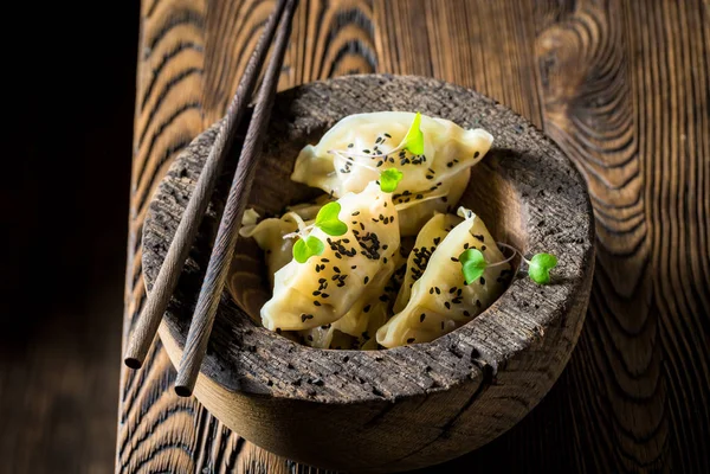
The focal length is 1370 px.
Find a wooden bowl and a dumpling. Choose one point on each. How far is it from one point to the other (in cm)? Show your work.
Wooden bowl: pixel (410, 377), depth ≈ 55.1 cm
Dumpling: pixel (372, 157), depth ≈ 63.3 cm
Gap across the image ≈ 9.5 cm
Depth gap = 63.3 - 55.1 = 8.2 cm
Distance = sqrt(gap across the image^2 + depth gap^2) = sqrt(9.5^2 + 8.2^2) = 12.5 cm
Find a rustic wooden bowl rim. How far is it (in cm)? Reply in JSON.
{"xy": [410, 359], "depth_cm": 56.0}
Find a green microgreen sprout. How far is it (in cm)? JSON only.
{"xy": [481, 264], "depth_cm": 59.6}
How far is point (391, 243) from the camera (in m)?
0.619
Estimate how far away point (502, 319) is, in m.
0.576
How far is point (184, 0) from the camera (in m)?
0.862
